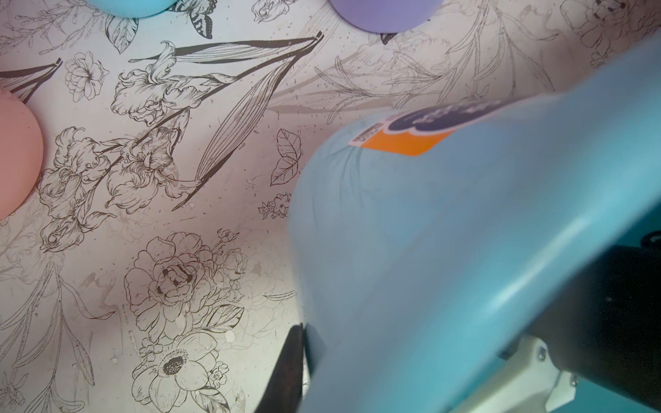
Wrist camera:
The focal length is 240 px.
For this image, is point (339, 98) less than 0.7 m away from the camera? (Y/N) -> Y
Distance between point (142, 306) and point (230, 48) please
Use m. -> 0.307
How far away does point (142, 306) sit from the point where this was shot, in m? -> 0.256
Work out how far point (230, 48) is from the camera's viewpoint. Use m. -> 0.298
How far from the camera would you say point (181, 269) is, in m? -> 0.262
How far away from the viewer does point (56, 250) sit, in m? -> 0.262
